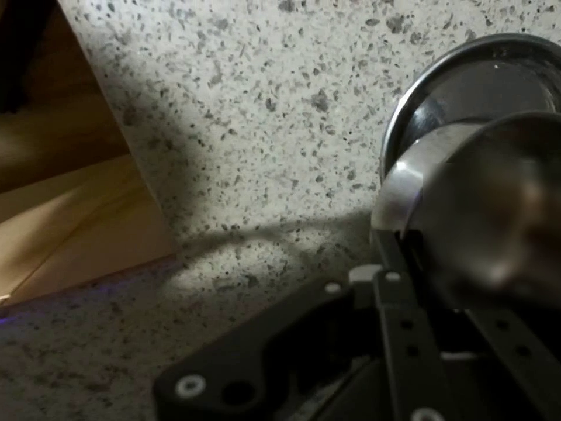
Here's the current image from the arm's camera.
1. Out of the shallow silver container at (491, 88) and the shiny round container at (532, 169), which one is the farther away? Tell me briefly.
The shallow silver container.
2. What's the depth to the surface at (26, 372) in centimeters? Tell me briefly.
I'd say 29.9 centimeters.
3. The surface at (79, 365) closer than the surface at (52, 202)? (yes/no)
Yes
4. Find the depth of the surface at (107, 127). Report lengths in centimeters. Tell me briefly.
111.2 centimeters or so.
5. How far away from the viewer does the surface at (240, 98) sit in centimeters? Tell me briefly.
It's 24.4 centimeters away.
